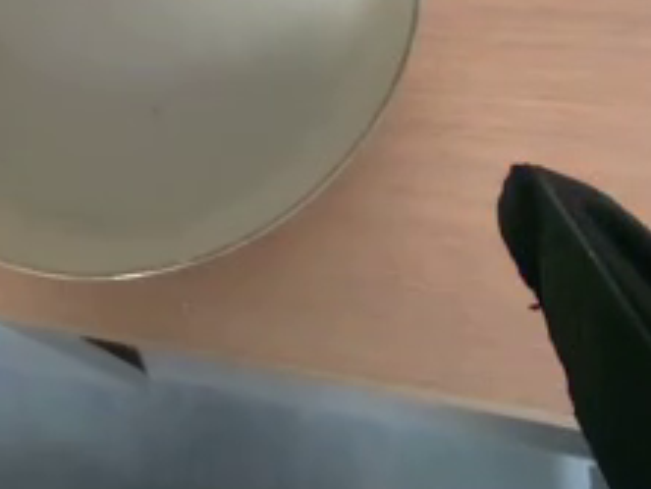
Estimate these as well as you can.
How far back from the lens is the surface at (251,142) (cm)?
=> 24.7 centimetres
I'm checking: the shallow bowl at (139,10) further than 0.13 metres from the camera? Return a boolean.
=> True
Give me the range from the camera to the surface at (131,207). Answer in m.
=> 0.241 metres
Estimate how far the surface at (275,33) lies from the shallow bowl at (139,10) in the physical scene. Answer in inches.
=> 1.5 inches
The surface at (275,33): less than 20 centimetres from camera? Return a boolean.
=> False
